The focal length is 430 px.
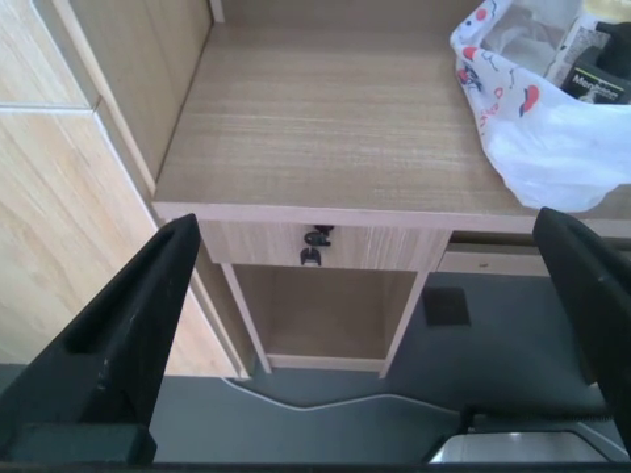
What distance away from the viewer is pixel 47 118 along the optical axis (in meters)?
0.354

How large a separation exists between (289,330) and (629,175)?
0.727 metres

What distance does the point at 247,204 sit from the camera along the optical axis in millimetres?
426

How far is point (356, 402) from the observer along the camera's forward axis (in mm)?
1010

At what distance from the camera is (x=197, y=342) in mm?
785

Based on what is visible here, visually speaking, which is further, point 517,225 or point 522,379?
point 522,379

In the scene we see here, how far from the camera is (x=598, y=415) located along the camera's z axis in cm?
98.7

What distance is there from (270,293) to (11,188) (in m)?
0.575

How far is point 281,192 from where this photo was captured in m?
0.436

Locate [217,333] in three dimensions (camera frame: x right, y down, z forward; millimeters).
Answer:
(-170, 169, 752)

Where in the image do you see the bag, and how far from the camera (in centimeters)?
(575, 132), 35.3 centimeters

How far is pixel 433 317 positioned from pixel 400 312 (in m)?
0.414

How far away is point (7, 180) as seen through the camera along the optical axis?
0.426m

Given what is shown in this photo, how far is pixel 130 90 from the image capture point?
0.384 meters

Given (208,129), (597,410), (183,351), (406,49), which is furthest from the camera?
(597,410)

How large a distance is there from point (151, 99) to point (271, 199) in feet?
0.499

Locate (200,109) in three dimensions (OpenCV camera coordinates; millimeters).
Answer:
(-133, -147, 507)

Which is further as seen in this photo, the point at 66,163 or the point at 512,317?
the point at 512,317
